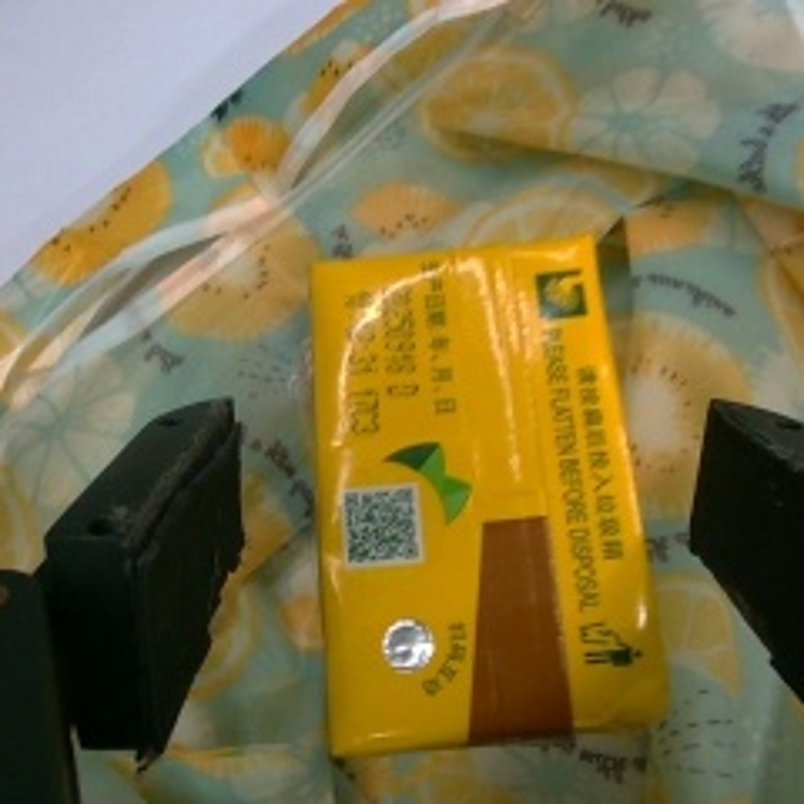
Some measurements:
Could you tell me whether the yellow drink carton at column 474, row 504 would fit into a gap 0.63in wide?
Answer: no
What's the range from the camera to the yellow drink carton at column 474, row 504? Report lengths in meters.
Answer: Maybe 0.090m.
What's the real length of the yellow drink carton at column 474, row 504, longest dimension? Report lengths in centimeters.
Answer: I'd say 6.3cm.
